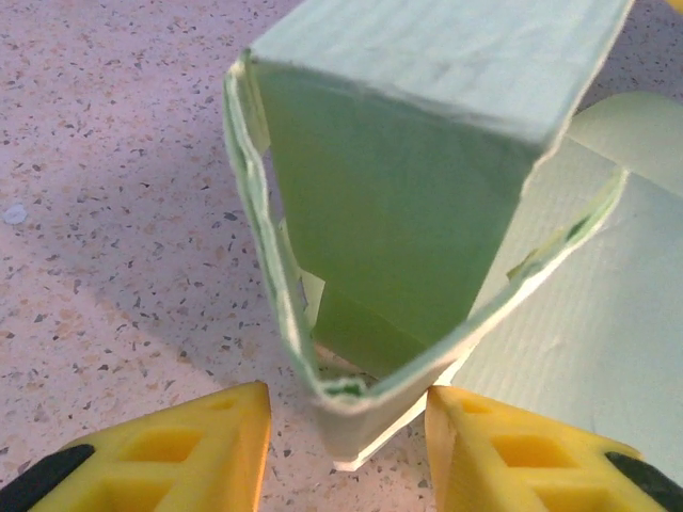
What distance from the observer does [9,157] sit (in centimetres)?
15.1

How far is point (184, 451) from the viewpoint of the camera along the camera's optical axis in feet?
0.238

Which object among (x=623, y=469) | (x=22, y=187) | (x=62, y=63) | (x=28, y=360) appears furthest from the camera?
(x=62, y=63)

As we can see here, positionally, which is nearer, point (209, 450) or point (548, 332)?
point (209, 450)

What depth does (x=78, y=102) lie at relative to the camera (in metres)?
0.165

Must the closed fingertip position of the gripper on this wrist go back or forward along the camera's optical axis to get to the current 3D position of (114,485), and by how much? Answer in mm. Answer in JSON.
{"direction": "back", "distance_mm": 35}

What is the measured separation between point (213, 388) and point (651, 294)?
16.5cm

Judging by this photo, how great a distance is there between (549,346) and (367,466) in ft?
0.248

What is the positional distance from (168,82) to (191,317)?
10.5 centimetres

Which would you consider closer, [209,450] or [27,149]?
[209,450]

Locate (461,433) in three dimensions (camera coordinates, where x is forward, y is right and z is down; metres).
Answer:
(0.068, 0.020, 0.029)

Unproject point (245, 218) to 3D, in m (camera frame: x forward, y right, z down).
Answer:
(0.152, -0.035, -0.014)

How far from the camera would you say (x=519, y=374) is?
0.139 m

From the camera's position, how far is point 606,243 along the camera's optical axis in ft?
0.550

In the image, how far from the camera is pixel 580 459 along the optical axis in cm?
6.1

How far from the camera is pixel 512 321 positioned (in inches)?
5.82

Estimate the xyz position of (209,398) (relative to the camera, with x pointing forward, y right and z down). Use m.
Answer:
(0.082, -0.026, 0.028)

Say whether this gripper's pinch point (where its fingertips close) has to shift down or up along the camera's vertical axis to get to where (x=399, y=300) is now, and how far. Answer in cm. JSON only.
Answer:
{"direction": "up", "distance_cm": 2.6}

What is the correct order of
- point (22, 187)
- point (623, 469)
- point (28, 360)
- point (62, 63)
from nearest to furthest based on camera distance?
1. point (623, 469)
2. point (28, 360)
3. point (22, 187)
4. point (62, 63)

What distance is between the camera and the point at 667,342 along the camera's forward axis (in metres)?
0.151

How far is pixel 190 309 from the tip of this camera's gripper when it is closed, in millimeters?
68

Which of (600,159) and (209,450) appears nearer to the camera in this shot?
(209,450)

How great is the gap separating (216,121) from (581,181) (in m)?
0.158

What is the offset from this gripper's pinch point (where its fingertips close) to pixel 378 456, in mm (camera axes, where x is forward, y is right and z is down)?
(30, 10, 26)

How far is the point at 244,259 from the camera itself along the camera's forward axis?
0.145 m

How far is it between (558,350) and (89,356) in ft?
0.506

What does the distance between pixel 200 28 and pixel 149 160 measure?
0.078 meters
